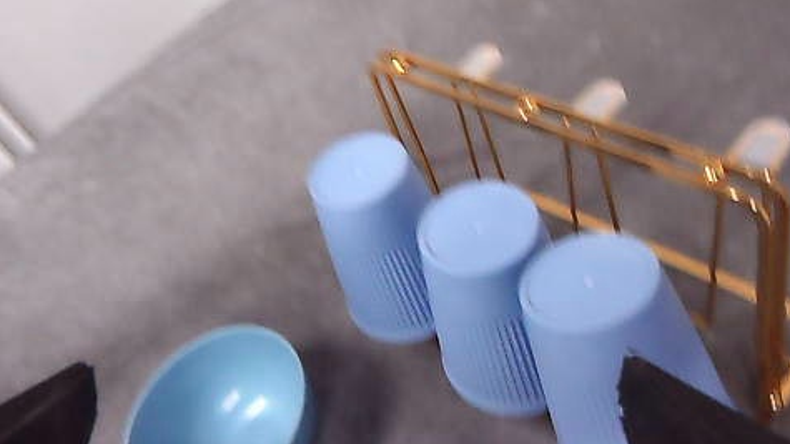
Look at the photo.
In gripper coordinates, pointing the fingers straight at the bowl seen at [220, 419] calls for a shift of 9cm to the left and 24cm down.
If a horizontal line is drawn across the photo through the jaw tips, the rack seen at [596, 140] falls above it.
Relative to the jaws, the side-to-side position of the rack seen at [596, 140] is 10cm to the right.
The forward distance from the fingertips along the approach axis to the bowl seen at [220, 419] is 31cm.
